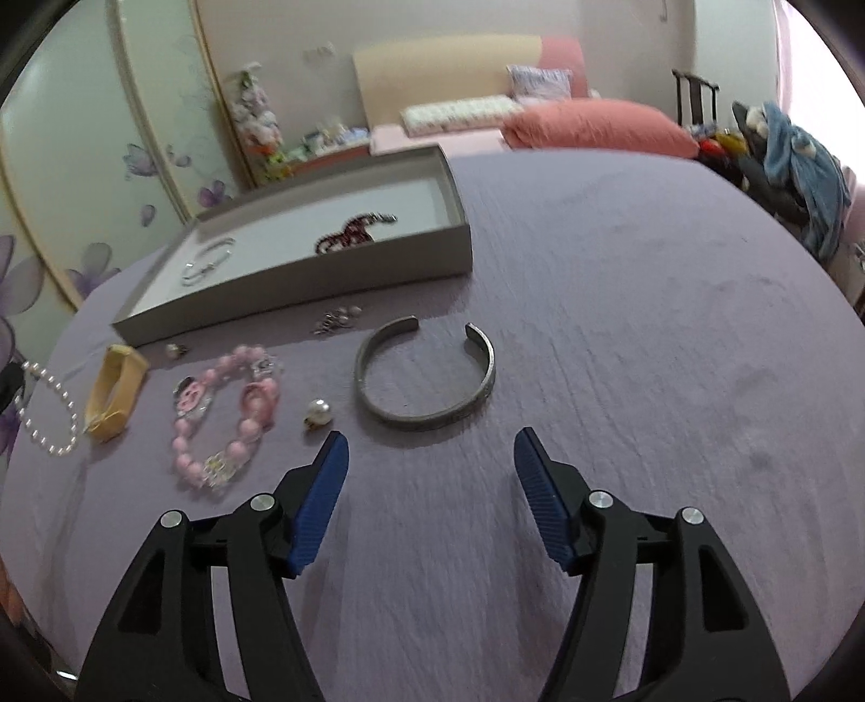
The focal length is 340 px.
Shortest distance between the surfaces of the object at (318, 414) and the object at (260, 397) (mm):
18
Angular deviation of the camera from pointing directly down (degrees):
40
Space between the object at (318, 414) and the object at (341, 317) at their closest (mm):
53
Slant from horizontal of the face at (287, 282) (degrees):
88
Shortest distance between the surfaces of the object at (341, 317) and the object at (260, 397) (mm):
30
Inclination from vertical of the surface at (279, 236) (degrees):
90
